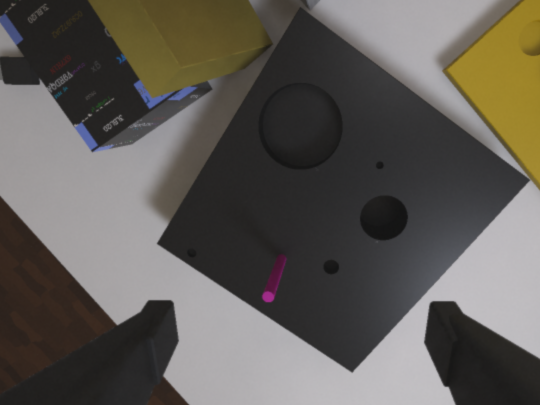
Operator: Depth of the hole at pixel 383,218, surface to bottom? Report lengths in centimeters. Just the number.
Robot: 3.1
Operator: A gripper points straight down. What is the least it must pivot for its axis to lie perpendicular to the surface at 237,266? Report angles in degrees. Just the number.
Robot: 0
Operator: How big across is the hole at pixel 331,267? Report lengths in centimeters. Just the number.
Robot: 1.0
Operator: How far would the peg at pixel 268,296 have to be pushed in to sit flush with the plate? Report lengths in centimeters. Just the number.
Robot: 5.3
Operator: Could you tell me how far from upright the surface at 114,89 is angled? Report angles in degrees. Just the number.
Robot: 90
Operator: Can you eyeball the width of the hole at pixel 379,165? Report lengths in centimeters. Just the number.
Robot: 0.5
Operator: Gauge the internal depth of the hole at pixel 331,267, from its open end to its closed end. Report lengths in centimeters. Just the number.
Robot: 0.9
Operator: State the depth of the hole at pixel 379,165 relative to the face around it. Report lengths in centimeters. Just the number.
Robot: 0.8
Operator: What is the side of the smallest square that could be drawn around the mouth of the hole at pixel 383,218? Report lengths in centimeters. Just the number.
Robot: 2.9
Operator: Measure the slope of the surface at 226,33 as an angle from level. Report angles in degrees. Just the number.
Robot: 62
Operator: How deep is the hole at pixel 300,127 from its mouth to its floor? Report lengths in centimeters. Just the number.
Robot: 1.5
